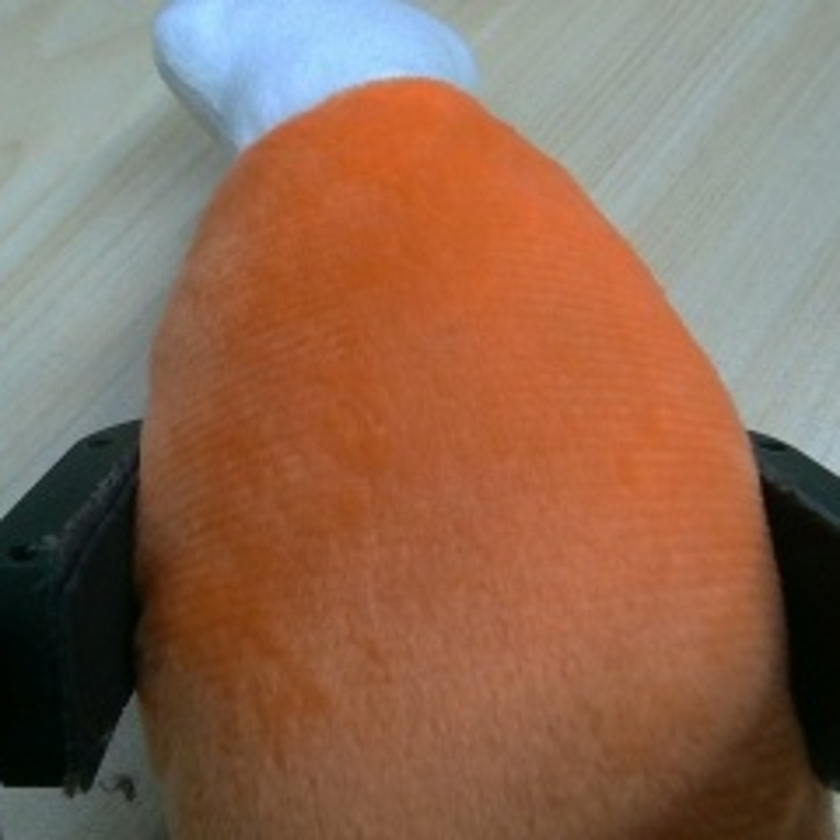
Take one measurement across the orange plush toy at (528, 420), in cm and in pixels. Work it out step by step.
Actual span ≈ 5.7 cm
Edges: (145, 420), (736, 420)
Span in the image = 736 - 145 = 591 px
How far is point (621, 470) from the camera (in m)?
0.061
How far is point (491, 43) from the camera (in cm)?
15.8
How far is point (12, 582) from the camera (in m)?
0.063
